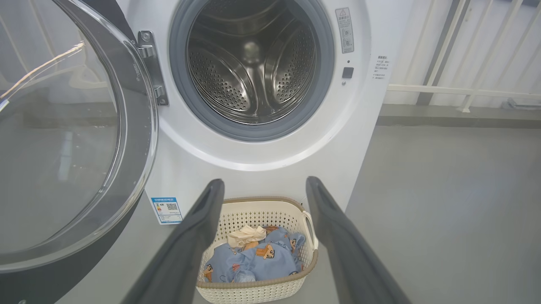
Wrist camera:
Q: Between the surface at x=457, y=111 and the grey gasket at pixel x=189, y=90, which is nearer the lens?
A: the grey gasket at pixel x=189, y=90
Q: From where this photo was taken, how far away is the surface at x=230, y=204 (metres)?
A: 0.556 m
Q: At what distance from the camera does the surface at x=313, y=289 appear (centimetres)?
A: 49.0 cm
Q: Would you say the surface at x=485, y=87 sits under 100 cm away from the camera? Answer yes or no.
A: no
